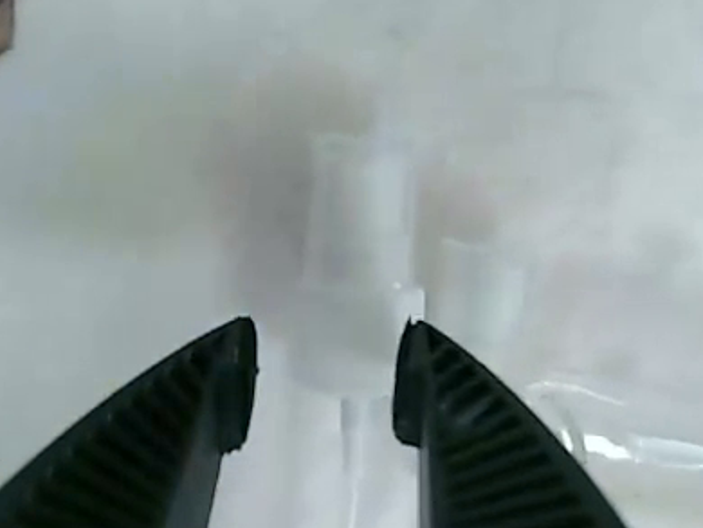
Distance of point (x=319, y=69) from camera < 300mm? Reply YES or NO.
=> YES.
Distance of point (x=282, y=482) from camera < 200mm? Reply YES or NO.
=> YES.
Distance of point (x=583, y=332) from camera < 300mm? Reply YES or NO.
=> YES.
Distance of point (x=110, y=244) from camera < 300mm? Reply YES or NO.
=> YES.
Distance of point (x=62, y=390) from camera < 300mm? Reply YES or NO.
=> YES.
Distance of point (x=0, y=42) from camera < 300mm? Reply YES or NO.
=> YES.
